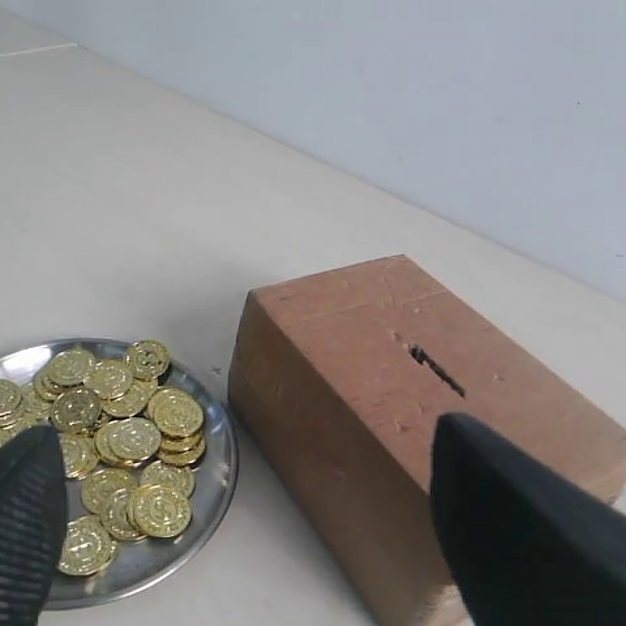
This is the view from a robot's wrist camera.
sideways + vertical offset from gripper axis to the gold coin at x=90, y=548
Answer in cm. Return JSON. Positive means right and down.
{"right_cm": -8.3, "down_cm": 19.2}
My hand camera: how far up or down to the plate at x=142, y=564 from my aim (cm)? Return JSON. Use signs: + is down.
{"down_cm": 20.0}
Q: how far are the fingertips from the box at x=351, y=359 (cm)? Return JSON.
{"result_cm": 25.5}
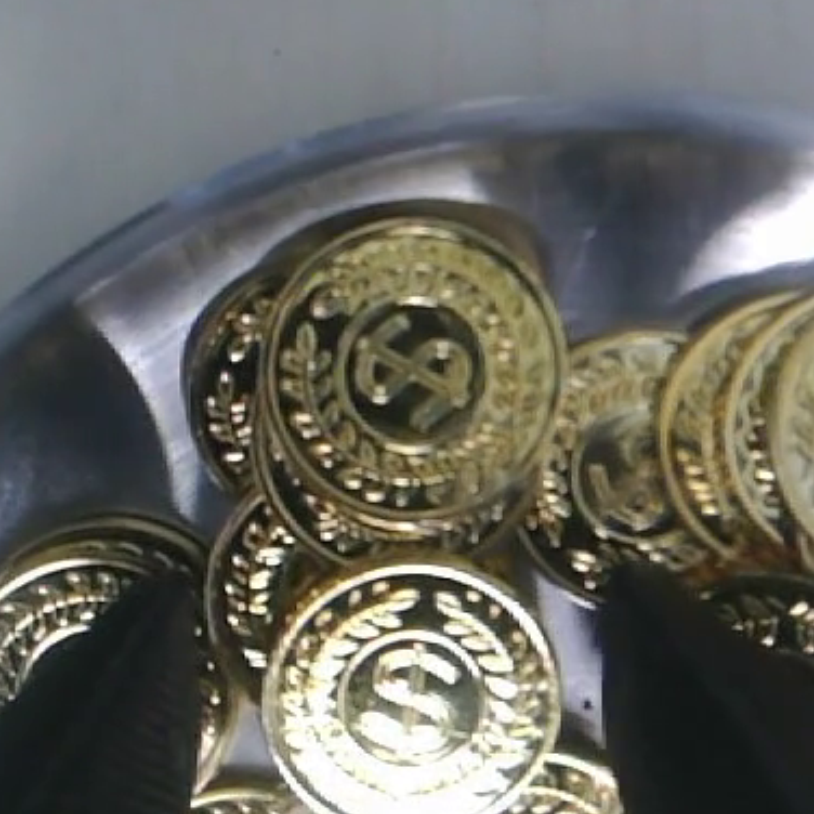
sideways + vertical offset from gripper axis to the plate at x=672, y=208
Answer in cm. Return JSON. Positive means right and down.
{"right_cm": 3.1, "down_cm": -4.7}
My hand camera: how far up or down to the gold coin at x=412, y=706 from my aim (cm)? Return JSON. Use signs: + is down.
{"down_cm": 0.6}
